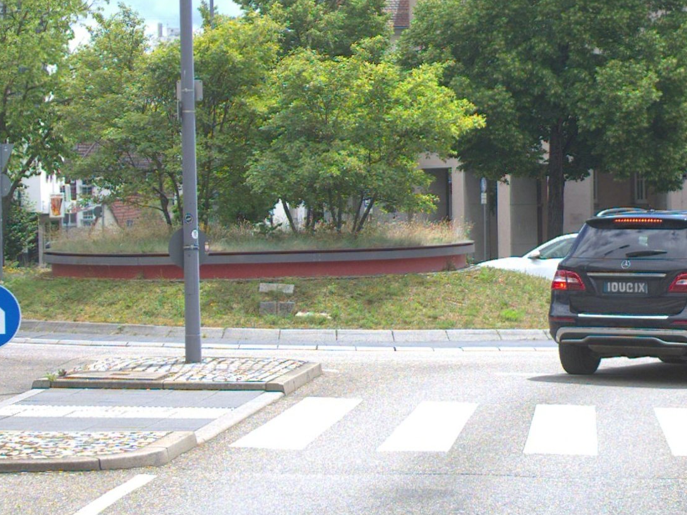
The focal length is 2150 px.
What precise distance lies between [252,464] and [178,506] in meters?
2.23

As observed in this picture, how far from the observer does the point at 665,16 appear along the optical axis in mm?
55929

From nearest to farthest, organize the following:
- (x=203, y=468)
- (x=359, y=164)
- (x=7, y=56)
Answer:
(x=203, y=468) < (x=359, y=164) < (x=7, y=56)

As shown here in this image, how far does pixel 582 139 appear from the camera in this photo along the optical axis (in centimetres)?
5871

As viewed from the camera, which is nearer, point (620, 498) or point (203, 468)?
point (620, 498)

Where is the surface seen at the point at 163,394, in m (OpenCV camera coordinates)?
(-1.57, 1.19, 18.85)

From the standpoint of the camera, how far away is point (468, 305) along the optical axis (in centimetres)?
3118

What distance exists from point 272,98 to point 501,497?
21.8m

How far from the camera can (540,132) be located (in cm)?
5542

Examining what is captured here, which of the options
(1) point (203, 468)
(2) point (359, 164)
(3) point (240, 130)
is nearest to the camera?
(1) point (203, 468)

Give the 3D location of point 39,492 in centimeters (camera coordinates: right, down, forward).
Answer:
(-171, 132, 1213)

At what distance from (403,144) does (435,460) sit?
18947 mm

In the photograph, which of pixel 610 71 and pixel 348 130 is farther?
pixel 610 71

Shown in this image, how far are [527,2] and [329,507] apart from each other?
45.4m

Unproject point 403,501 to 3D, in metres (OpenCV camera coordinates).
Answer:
(0.34, 1.37, 12.15)

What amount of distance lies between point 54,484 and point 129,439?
1.61 m

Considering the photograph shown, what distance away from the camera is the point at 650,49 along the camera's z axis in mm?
56042

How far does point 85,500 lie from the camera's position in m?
11.8

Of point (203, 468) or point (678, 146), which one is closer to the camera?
point (203, 468)

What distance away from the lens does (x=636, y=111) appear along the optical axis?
5393 cm

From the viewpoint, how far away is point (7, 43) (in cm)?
5865

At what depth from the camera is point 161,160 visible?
33352 millimetres

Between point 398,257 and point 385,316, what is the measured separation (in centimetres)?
198
